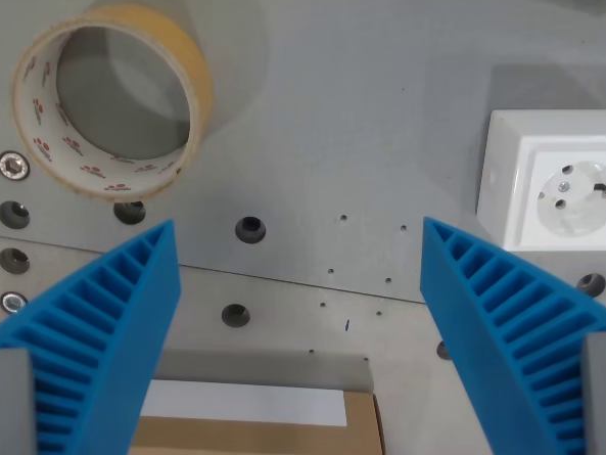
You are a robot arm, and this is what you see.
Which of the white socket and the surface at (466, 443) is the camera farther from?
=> The surface at (466, 443).
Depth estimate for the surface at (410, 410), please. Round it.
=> Approximately 42 centimeters.
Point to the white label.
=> (258, 404)
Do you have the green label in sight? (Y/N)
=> N.
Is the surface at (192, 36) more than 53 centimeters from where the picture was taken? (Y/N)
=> N.
